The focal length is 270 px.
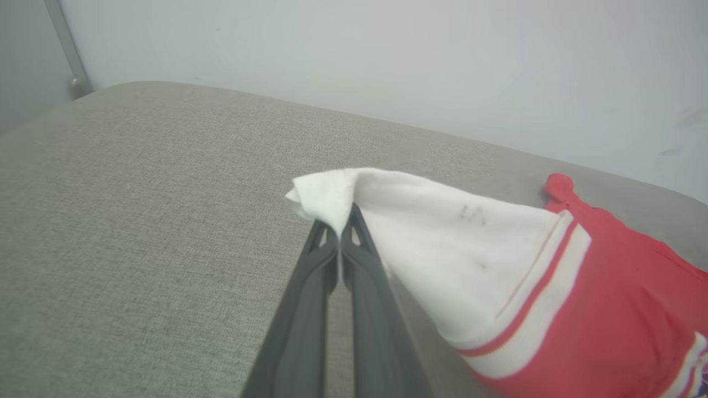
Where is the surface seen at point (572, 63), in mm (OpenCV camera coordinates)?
(438, -251, 519)

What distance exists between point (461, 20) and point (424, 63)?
96 mm

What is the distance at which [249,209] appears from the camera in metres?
0.225

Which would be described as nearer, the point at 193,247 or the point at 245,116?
the point at 193,247

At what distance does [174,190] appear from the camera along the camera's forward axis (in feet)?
0.745

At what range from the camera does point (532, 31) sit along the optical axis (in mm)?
492

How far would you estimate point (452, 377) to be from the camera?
0.161m

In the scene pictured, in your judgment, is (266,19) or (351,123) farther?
(266,19)

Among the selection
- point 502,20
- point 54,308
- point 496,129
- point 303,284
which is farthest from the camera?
point 496,129

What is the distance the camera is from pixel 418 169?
0.312 m

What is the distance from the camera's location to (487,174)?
33.7 cm

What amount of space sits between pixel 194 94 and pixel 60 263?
0.293 metres

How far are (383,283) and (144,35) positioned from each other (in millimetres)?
751

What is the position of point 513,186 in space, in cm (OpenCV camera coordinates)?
(19.7, -0.4, 32.8)

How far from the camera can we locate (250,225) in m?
0.213

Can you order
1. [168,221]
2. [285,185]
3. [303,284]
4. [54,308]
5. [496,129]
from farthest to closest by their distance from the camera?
[496,129] → [285,185] → [168,221] → [54,308] → [303,284]

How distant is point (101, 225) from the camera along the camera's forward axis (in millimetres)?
191

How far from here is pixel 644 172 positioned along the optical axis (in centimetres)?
64.8

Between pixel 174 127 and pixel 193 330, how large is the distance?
0.787 ft

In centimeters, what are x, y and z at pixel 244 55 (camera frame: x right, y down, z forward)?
(-22.7, -28.4, 56.5)

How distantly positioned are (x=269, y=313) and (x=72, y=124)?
0.319 metres

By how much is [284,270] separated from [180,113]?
0.267 metres

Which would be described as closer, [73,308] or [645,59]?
[73,308]
